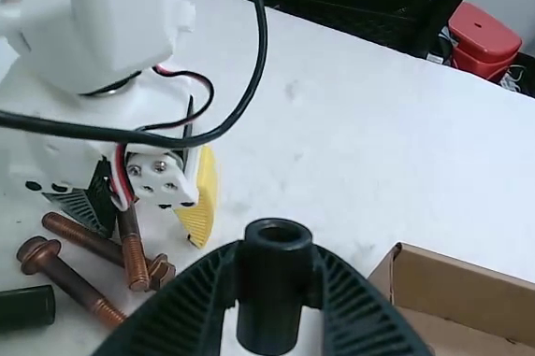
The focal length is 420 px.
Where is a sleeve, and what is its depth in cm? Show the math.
Pixel: (275, 288)
Edges: (278, 219), (279, 355)
Apparent size = sqrt((279 - 278)^2 + (355 - 219)^2) = 136 px
Actual size ≈ 4.2 cm
Distance from the camera = focal length * actual size / apparent size = 420 * 4.2 / 136 = 13.0 cm
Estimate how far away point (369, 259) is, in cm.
27.8
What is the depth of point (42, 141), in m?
0.166
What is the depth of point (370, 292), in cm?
10.6
